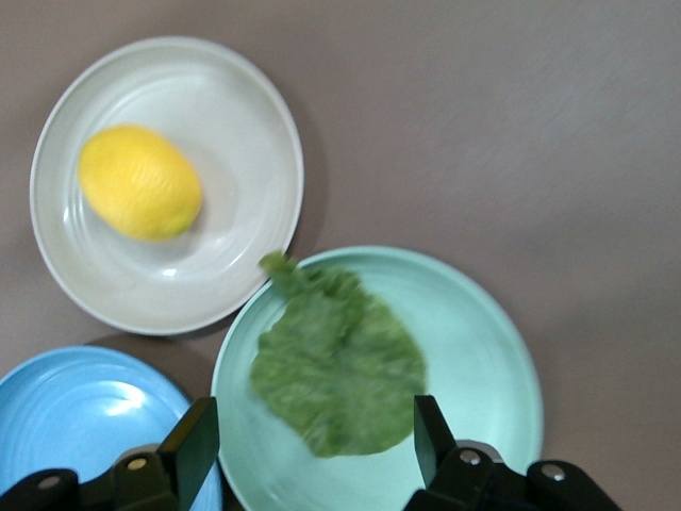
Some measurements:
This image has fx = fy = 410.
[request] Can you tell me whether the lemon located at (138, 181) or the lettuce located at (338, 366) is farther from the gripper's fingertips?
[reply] The lemon.
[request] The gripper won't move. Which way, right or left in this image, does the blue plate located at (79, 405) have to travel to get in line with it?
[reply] Right.
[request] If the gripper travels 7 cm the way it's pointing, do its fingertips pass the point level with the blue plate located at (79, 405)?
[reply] No.
